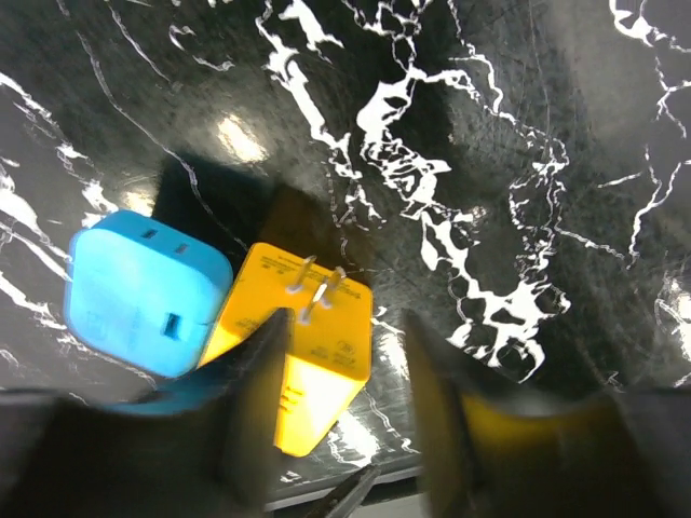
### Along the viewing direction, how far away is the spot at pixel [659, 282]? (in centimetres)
19 centimetres.

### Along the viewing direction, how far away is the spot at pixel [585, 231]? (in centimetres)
18 centimetres.

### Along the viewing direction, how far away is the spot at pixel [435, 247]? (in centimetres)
19 centimetres.

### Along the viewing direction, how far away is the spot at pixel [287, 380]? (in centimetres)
16 centimetres.

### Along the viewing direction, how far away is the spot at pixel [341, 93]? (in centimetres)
16 centimetres.

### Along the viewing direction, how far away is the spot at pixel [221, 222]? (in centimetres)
19 centimetres.

